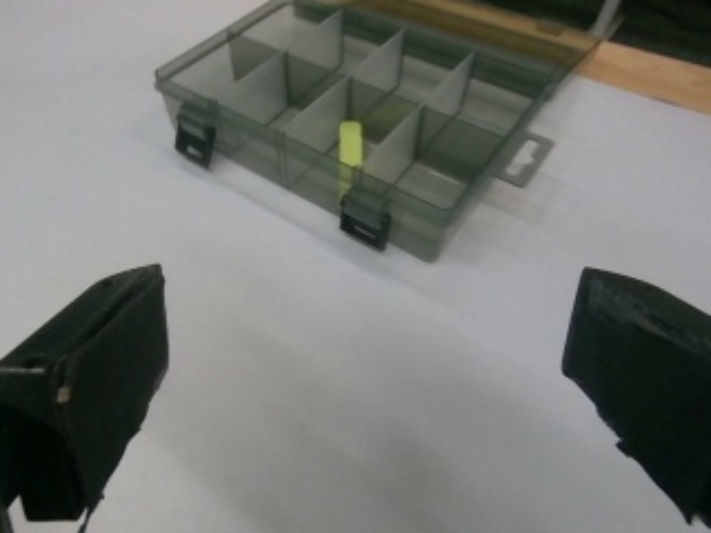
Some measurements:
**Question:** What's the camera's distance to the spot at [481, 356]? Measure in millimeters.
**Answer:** About 223 mm.

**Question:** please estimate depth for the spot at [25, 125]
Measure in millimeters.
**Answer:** About 311 mm.

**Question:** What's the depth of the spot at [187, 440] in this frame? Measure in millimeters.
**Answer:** About 196 mm.

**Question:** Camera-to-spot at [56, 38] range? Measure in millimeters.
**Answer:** About 375 mm.

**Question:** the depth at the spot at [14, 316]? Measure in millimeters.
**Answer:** About 225 mm.

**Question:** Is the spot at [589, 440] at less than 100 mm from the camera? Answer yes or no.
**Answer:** No.

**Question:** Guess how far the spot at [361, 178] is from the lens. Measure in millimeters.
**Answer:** About 231 mm.

